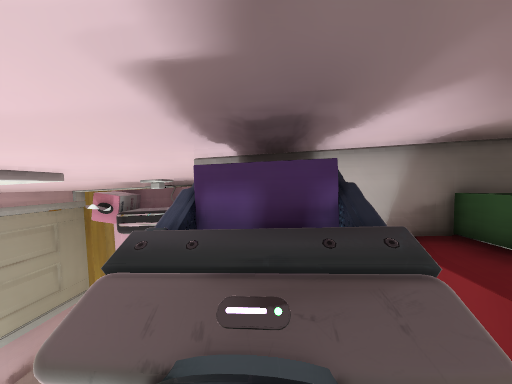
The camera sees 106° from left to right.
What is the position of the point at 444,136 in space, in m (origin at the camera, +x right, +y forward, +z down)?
(0.200, 0.206, -0.059)

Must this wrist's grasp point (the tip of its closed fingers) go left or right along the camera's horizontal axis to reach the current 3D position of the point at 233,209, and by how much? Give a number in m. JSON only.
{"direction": "left", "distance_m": 0.023}

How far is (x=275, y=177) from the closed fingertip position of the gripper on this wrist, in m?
0.046

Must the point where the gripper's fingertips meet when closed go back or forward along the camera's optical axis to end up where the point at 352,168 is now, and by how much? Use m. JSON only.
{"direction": "forward", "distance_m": 0.084}

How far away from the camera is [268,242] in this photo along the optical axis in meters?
0.072

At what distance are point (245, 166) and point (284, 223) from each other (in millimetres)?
42

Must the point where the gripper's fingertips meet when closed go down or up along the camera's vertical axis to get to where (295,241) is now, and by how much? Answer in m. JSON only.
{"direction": "down", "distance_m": 0.029}

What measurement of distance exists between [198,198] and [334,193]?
83 mm

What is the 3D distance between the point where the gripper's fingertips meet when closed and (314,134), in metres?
0.059

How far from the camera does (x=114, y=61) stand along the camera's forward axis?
0.208 feet

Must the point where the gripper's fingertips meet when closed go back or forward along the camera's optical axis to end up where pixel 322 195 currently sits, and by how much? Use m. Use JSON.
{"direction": "back", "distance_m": 0.048}

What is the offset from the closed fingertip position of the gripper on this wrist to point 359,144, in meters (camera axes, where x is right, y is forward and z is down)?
(0.113, 0.064, -0.044)

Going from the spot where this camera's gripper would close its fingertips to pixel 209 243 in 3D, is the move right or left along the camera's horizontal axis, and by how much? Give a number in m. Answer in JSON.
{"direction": "left", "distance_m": 0.026}

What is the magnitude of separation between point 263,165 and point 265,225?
0.037 metres

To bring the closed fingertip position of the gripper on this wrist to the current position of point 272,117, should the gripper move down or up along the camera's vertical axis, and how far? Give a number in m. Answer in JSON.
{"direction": "up", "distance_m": 0.036}

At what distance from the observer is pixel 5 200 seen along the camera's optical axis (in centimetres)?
131.0

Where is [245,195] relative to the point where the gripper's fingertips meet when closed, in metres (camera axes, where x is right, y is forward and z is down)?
(-0.015, -0.043, 0.014)

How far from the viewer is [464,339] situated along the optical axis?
0.042m

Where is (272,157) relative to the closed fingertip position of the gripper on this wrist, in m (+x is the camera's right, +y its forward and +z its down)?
(0.013, 0.093, -0.034)

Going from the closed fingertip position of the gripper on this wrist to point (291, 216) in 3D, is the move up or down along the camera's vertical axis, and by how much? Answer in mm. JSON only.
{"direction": "down", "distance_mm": 26}
